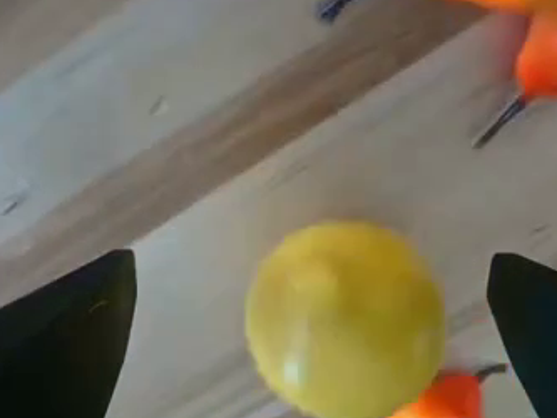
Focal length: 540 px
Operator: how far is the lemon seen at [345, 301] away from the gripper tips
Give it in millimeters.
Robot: 10
